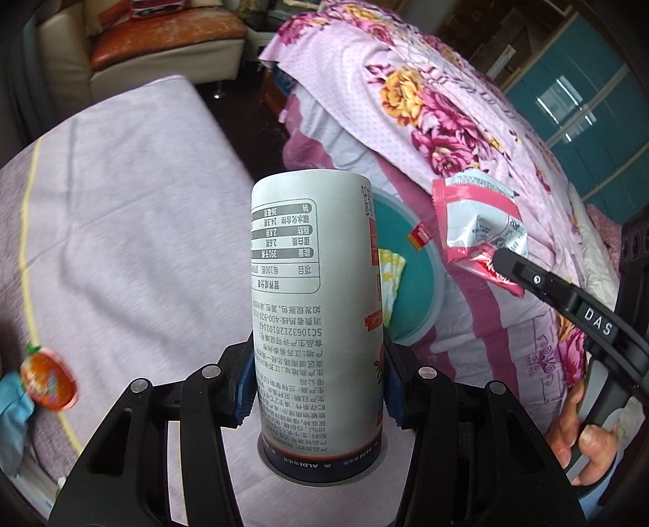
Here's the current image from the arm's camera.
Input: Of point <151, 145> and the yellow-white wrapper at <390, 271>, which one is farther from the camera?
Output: yellow-white wrapper at <390, 271>
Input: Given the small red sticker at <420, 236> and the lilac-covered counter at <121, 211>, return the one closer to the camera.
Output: lilac-covered counter
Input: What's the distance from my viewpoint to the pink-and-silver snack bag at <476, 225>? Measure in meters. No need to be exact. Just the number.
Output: 0.12
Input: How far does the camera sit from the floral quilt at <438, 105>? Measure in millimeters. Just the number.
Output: 326
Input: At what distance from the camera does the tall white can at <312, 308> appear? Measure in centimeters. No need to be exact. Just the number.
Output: 8
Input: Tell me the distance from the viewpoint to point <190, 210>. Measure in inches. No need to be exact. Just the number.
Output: 8
